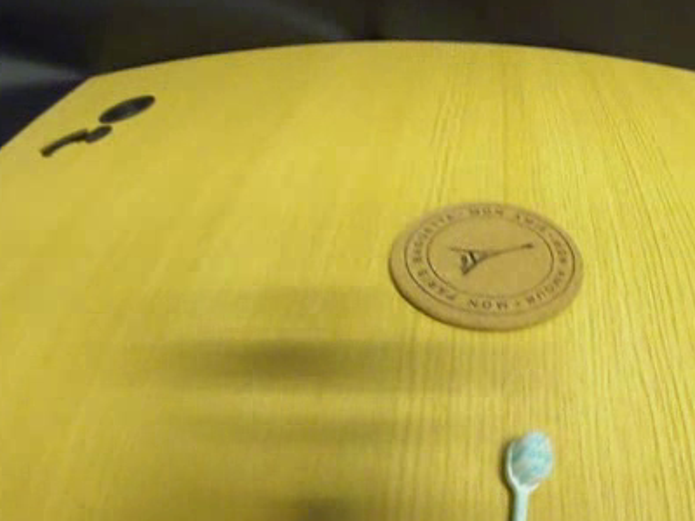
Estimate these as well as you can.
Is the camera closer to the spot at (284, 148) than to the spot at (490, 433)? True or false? false
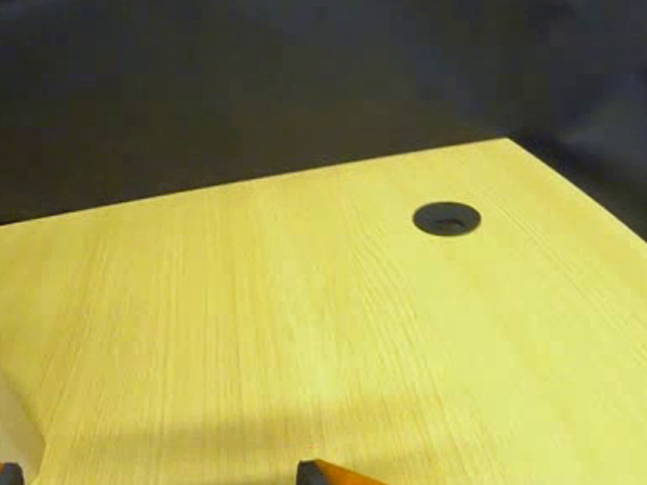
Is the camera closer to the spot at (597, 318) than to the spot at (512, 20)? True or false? true
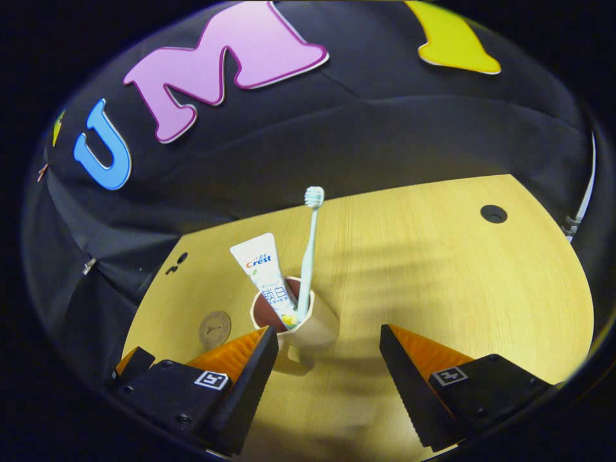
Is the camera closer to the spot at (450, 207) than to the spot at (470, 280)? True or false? false
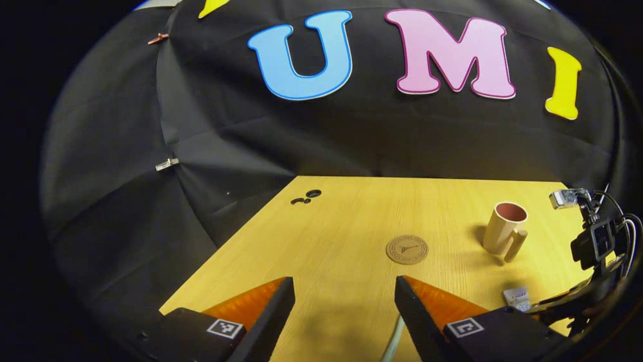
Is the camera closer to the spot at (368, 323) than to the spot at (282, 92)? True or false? true
